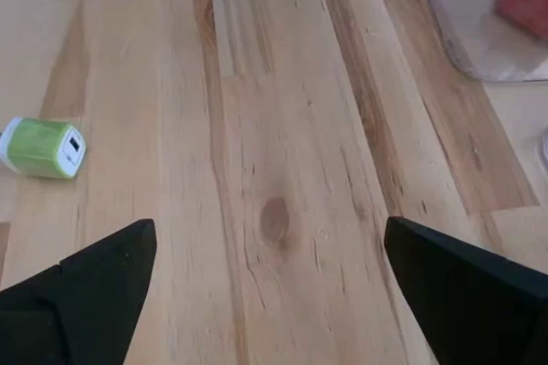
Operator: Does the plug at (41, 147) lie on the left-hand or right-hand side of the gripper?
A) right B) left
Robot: B
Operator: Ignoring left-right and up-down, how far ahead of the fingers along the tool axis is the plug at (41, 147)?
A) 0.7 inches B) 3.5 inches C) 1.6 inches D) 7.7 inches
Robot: B
